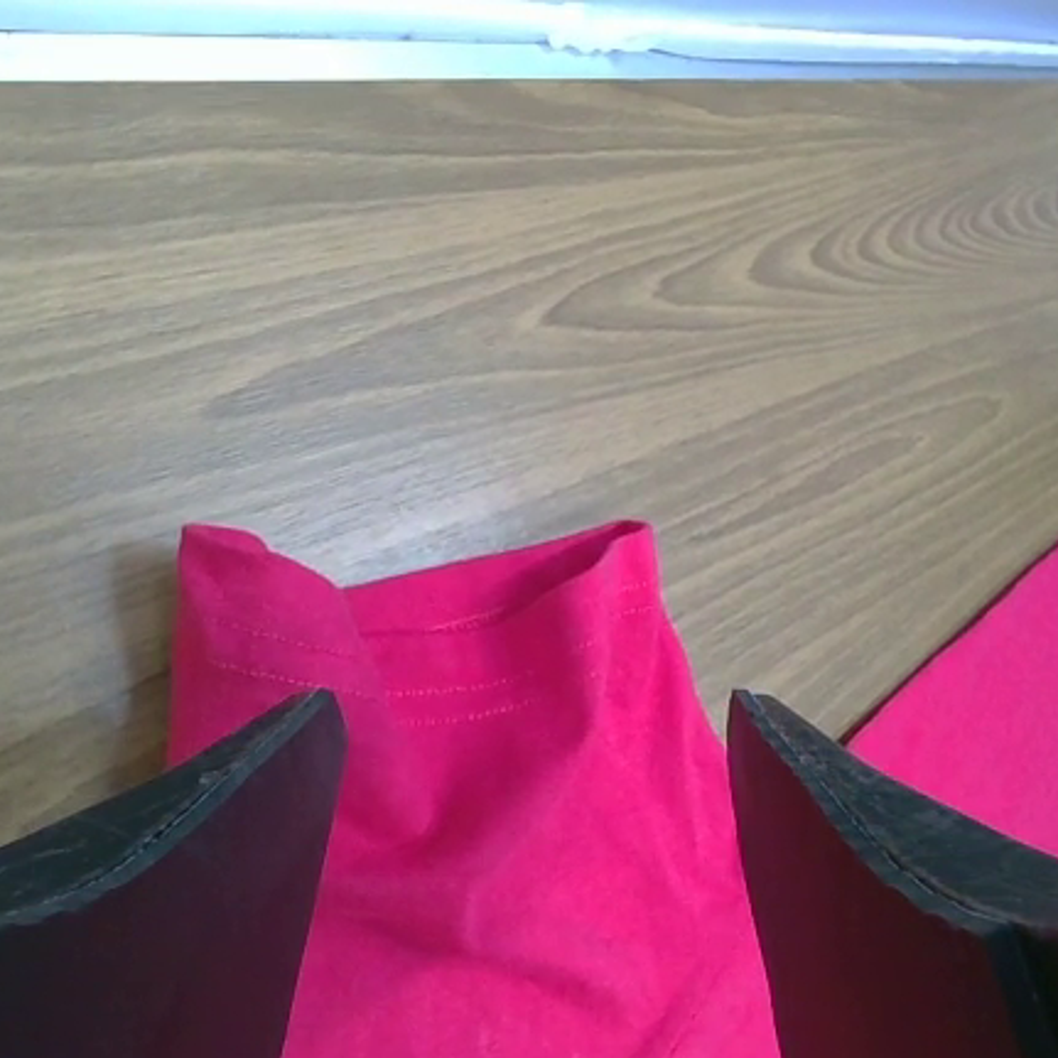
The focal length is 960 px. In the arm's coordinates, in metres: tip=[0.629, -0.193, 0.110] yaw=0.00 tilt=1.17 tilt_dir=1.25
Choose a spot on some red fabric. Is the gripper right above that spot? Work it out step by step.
Red fabric: pixel (533, 983)
Spot straight below the gripper: (358, 725)
Error right in the image ≈ 0.059 m
Error up in the image ≈ -0.063 m
Image right, in the arm's axes = (cos(yaw), sin(yaw)) = (cos(0.00), sin(0.00)) = (1.000, 0.000)
Image up, in the arm's axes = (-sin(yaw), cos(yaw)) = (0.000, 1.000)
Move = error right × image right + error up × image up = 0.059 × (1.000, 0.000) + (-0.063) × (0.000, 1.000) = (0.059, -0.063) m
Target = tip + move = (0.629, -0.193) + (0.059, -0.063) = (0.688, -0.256) m
Distance to move = √(0.059² + (-0.063)²) = 0.086 m
Lined up (within 0.02 m)? 0.086 ≥ 0.02, so no
